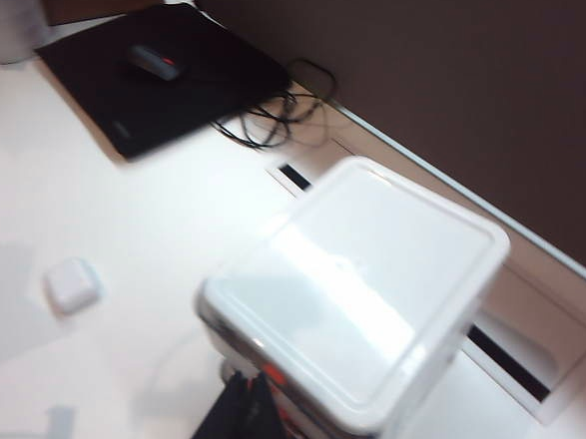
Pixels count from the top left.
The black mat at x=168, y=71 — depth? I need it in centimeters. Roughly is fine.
68 cm.
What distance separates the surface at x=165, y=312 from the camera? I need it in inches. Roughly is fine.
18 in.
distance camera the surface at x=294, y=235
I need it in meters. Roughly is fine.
0.31 m.
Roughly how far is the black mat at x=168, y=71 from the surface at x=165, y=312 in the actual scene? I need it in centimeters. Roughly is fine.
39 cm.
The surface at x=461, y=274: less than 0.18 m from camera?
No.
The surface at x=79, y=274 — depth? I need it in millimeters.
462 mm.
